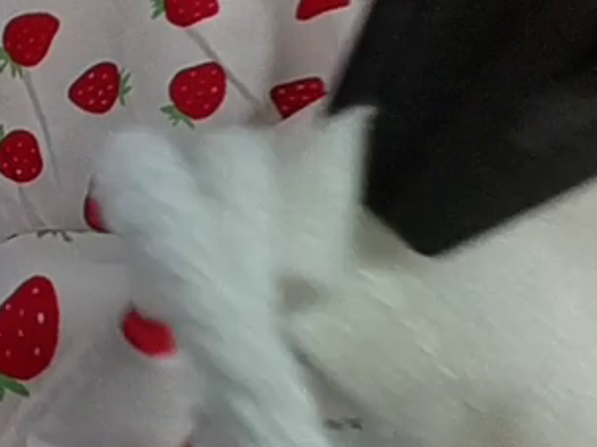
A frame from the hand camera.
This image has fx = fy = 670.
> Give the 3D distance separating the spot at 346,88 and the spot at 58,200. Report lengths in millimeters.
around 145 millimeters
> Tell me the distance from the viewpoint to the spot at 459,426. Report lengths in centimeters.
around 7.5 centimeters
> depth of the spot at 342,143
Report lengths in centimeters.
around 6.2 centimeters
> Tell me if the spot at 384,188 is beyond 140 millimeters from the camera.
no
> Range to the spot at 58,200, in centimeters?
around 19.0 centimeters
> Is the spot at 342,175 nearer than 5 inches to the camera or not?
yes
